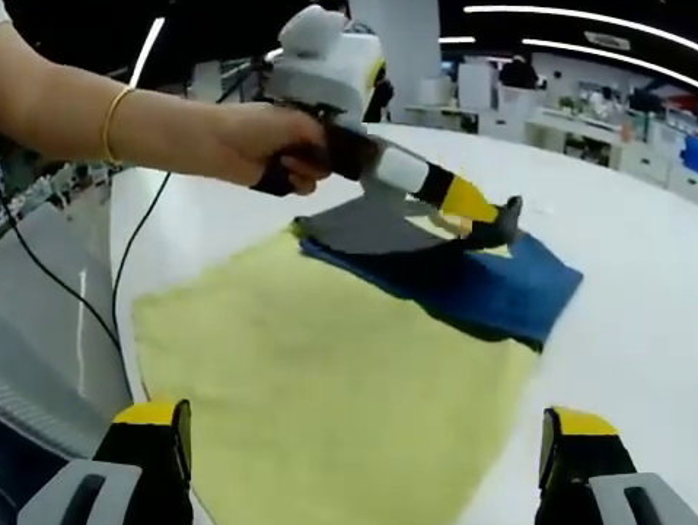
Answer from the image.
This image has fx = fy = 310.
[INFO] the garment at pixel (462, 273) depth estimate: 295 mm
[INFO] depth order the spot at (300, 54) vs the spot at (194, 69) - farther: the spot at (194, 69)
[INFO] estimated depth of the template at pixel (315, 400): 194 mm
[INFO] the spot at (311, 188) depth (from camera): 222 mm
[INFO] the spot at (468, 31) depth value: 4410 mm
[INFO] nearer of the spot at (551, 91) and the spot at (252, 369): the spot at (252, 369)
